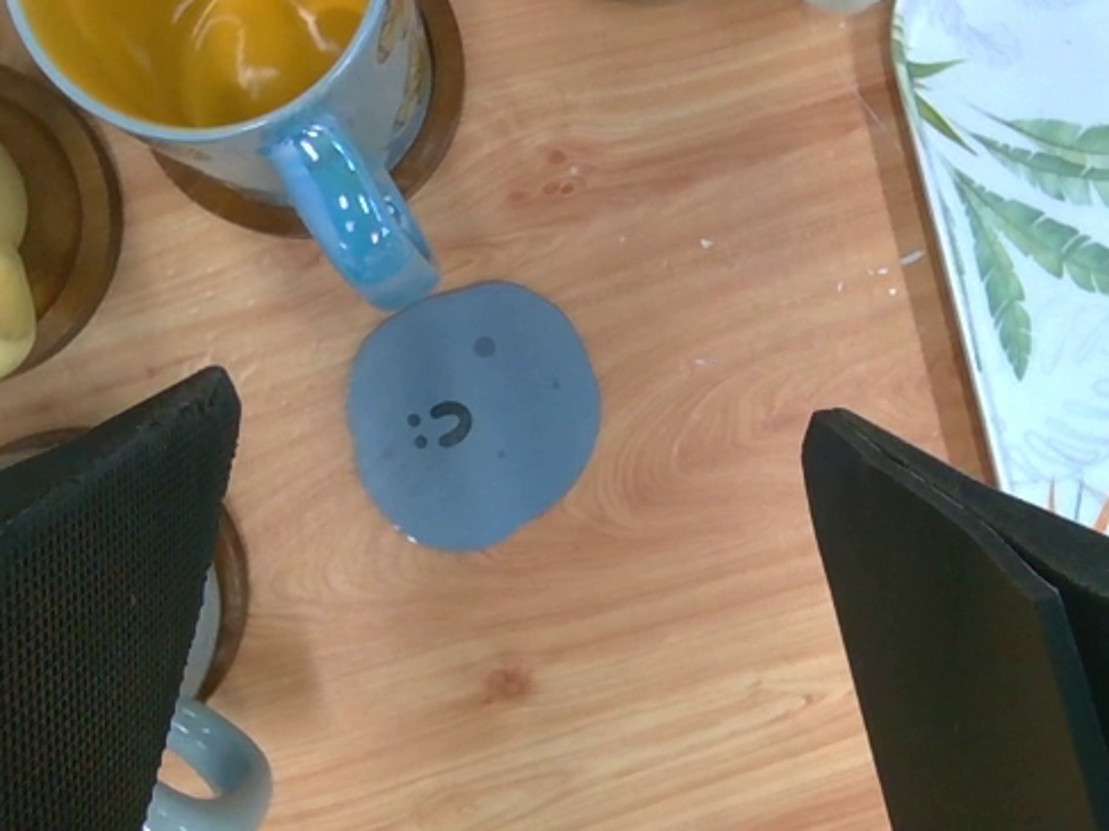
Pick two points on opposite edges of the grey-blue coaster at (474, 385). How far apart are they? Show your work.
Real size ≈ 8.3 cm
Edges: (356, 458), (592, 374)
Apparent size = √((592 - 356)² + (458 - 374)²) = 251 px
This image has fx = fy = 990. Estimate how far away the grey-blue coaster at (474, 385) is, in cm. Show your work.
Depth = focal length · real size / apparent size = 990 · 8.3 / 251 = 32.7 cm
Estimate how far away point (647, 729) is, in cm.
32.6
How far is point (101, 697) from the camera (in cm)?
10.4
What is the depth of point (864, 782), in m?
0.326
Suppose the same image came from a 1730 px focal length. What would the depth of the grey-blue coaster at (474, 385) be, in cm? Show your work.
Depth = focal length · real size / apparent size = 1730 · 8.3 / 251 = 57.2 cm
